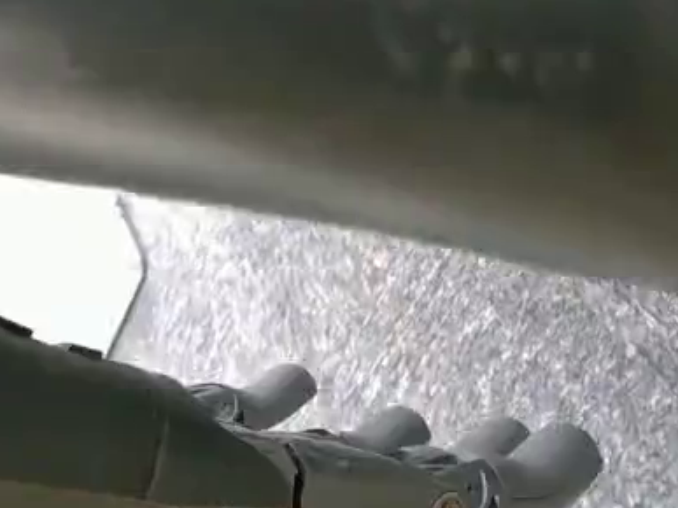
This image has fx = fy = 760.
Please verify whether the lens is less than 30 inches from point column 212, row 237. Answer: Nope.
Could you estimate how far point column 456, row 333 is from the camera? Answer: 31 inches.
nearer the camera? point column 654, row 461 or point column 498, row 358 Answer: Point column 654, row 461.
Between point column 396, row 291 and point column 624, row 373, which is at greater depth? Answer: Point column 396, row 291.
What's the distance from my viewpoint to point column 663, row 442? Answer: 24 inches.
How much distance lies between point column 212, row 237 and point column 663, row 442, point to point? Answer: 30 inches.
